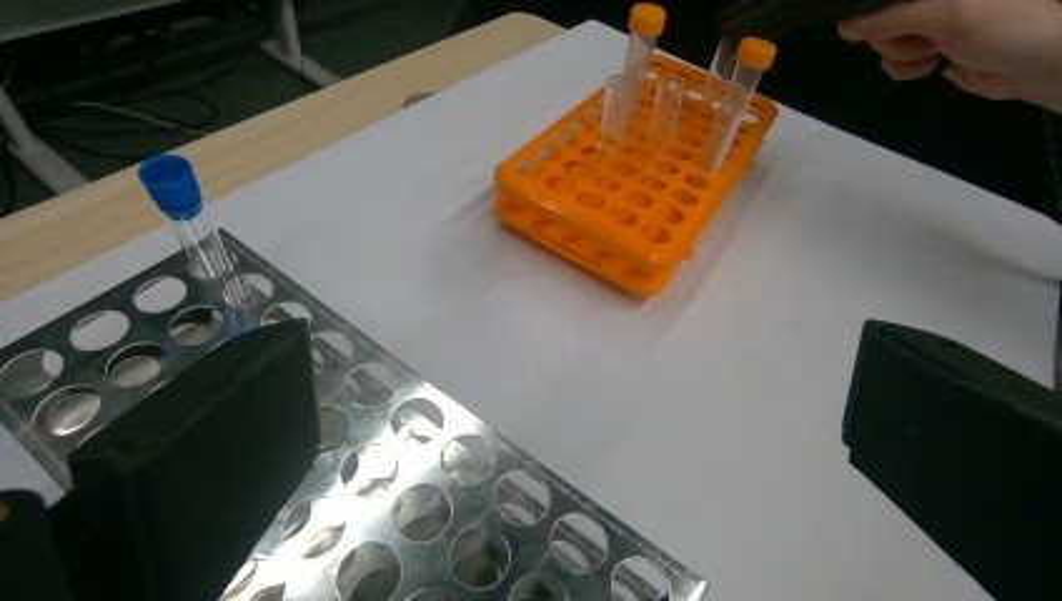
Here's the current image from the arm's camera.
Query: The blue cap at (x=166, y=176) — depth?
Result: ~19 cm
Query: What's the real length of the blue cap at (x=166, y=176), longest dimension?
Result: ~2 cm
